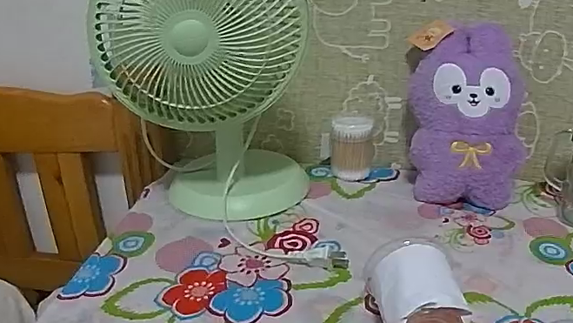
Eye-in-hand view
A crop window starts centred on the image; to move it farther from the green fan, should it slide right or left?
=> right
If the green fan tows the purple plush toy behind it, which way is the pair heading in the image, left or right?
=> left
The purple plush toy would linger in the frame longest under a pan in which direction, right or left?
=> right
